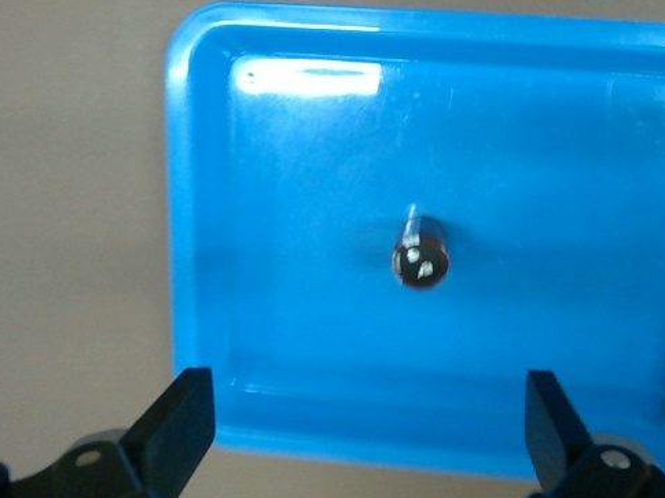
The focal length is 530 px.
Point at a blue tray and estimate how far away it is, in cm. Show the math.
Pixel: (208, 209)
Opposite edges: (465, 473), (489, 14)
Apparent size = sqrt((489 - 465)^2 + (473 - 14)^2) = 460 px
Actual size ≈ 26.3 cm
Depth = focal length * actual size / apparent size = 530 * 26.3 / 460 = 30.3 cm
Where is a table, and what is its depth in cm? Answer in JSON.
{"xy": [367, 493], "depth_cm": 35.9}
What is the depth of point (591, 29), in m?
0.268
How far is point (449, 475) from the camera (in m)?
0.353
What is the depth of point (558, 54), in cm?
28.0
